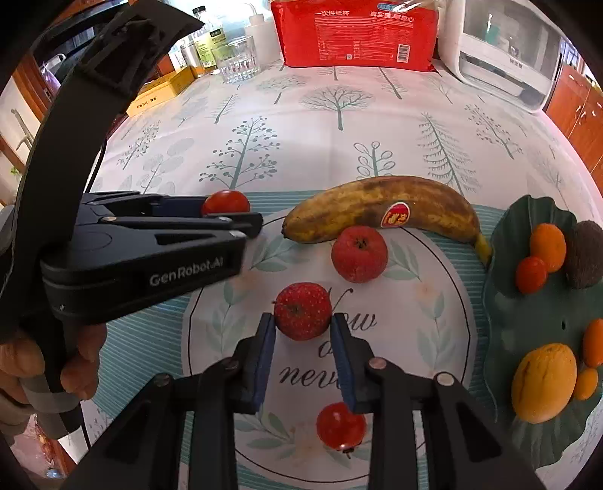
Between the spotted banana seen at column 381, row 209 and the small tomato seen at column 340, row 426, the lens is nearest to the small tomato.
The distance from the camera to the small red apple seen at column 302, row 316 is 11.6 cm.
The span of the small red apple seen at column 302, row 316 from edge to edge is 3.2 cm.
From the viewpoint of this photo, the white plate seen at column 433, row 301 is 13.4 cm away.
